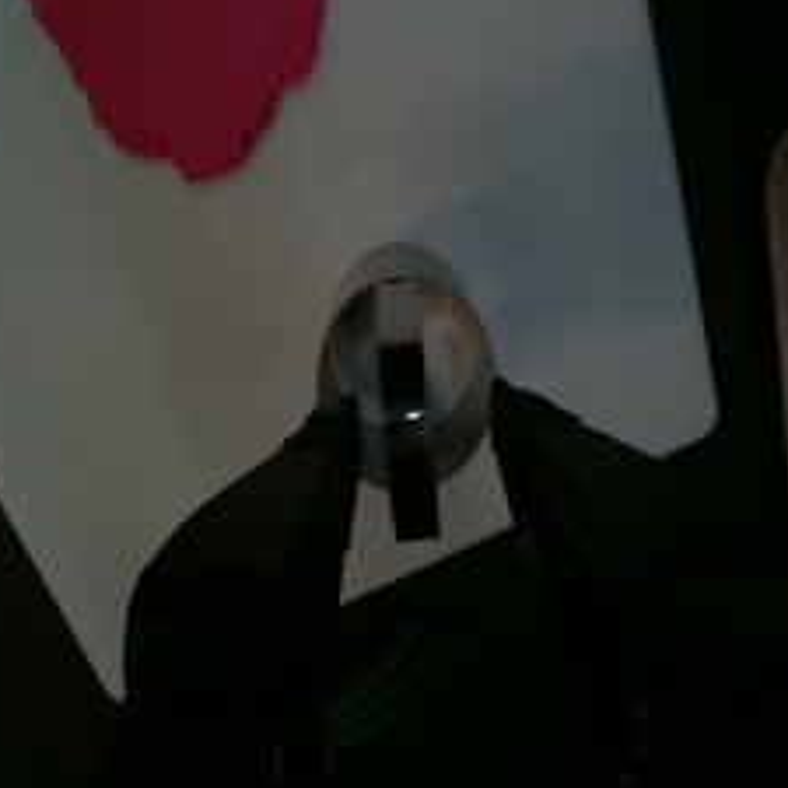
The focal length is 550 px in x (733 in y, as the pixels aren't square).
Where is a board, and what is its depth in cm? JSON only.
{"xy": [478, 117], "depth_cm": 18.1}
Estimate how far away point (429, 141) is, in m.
0.182
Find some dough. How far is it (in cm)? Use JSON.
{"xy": [187, 33], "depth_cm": 17.1}
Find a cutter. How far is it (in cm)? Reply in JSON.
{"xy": [408, 355], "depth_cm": 13.7}
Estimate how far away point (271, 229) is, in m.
0.188
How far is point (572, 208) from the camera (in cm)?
18.9
